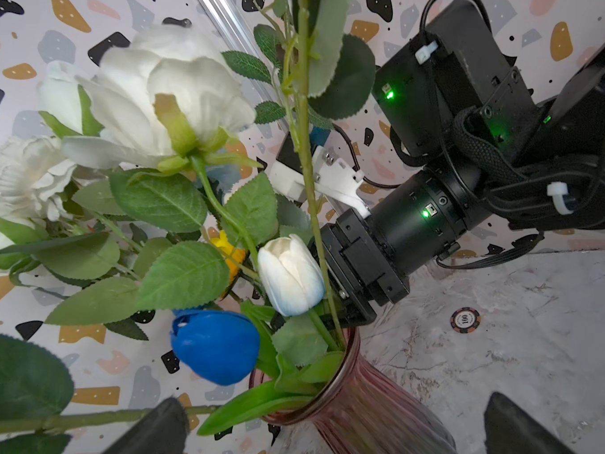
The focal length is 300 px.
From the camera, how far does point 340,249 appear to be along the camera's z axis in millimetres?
191

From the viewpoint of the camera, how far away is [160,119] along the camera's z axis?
0.140 metres

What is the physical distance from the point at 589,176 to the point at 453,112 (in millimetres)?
76

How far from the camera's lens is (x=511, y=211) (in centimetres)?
14.9

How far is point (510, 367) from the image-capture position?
0.314m

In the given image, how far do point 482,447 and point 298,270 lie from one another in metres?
0.291

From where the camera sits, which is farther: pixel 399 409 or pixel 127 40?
pixel 127 40

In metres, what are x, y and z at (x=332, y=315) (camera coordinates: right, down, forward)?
(0.019, 0.051, 0.179)

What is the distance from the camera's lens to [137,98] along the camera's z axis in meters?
0.138

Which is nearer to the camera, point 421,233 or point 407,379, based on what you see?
point 421,233

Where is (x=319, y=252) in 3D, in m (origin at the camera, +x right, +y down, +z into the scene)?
(0.010, 0.014, 0.171)

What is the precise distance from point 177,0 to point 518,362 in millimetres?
671

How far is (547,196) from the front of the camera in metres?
0.129

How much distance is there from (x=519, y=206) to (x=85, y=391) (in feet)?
1.479

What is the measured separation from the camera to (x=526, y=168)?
0.147 metres

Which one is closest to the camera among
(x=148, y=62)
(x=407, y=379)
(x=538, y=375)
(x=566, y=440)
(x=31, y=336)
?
(x=148, y=62)

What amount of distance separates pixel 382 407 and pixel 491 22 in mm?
402

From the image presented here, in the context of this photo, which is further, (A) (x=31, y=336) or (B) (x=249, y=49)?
(B) (x=249, y=49)

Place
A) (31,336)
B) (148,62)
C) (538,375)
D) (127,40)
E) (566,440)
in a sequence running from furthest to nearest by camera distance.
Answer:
(127,40), (31,336), (538,375), (566,440), (148,62)

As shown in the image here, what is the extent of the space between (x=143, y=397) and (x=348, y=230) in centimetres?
35.5

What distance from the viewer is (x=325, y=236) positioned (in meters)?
0.192

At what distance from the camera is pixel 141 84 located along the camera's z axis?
139 millimetres

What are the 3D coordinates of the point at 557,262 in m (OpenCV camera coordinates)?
(0.348, 0.045, 0.370)
